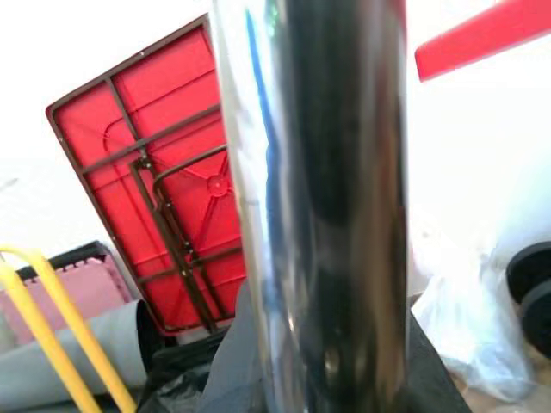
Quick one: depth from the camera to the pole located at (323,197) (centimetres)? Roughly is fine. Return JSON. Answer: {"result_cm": 7}
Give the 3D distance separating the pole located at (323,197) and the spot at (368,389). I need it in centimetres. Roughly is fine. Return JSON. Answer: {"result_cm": 4}
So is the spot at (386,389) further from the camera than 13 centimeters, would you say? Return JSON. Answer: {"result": false}
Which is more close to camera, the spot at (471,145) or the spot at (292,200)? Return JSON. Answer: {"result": "spot at (292,200)"}
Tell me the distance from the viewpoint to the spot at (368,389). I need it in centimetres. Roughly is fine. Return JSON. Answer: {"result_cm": 8}
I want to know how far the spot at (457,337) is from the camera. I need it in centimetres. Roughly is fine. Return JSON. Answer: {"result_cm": 80}
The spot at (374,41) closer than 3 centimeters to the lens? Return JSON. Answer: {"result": false}
